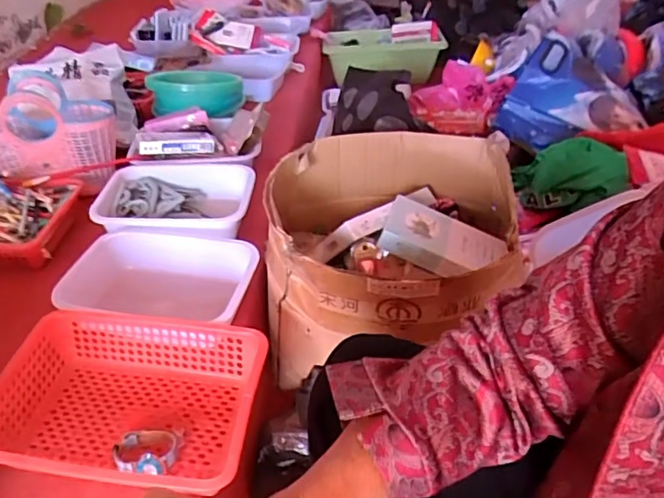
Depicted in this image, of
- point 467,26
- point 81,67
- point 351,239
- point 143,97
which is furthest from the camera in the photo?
point 467,26

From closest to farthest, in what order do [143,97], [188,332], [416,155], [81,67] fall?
[188,332]
[416,155]
[81,67]
[143,97]

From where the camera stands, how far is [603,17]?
2.00 metres

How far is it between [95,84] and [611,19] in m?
1.72

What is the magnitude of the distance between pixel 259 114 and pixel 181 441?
728 mm

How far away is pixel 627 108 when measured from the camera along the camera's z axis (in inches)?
57.52

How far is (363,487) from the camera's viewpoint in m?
0.30

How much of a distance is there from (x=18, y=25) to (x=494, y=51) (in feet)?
6.17

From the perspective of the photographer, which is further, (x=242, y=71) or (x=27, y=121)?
(x=242, y=71)

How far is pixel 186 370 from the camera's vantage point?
0.76m

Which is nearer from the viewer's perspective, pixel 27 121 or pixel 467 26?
pixel 27 121

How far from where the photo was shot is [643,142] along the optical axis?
1.20 m

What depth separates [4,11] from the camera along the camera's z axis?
2.05m

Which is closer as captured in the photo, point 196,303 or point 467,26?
point 196,303

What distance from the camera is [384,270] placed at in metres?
0.88

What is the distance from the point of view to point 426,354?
37.1 centimetres

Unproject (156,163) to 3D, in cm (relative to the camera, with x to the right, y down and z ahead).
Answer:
(-36.7, -18.0, 111.5)

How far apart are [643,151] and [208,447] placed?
1049mm

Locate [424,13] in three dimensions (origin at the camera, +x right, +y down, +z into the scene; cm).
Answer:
(34.5, -89.4, 214.7)

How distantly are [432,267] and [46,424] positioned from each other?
0.58m

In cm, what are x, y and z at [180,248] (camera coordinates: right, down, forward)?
(-26.2, -0.1, 91.8)

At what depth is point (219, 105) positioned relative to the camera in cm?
131.9

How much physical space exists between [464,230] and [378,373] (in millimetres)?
549
